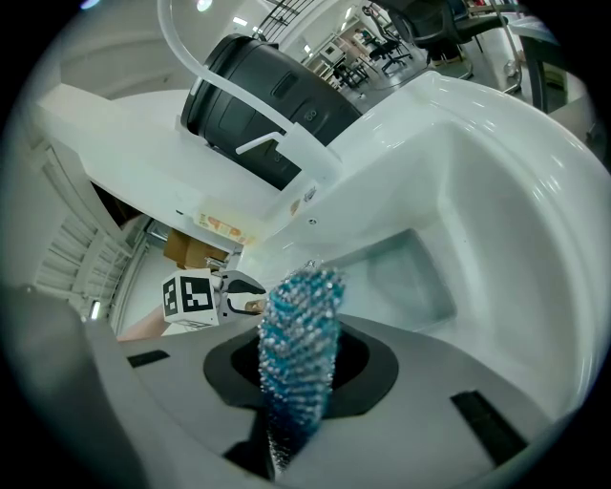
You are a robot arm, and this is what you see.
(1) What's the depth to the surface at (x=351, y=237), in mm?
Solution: 320 millimetres
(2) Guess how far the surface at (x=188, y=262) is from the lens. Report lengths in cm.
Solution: 127.0 centimetres
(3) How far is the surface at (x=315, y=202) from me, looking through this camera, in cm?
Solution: 27.2 centimetres
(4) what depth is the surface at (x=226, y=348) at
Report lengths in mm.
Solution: 56 millimetres
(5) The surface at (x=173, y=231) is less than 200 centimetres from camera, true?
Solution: yes
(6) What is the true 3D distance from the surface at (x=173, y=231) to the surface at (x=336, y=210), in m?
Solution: 1.635 metres
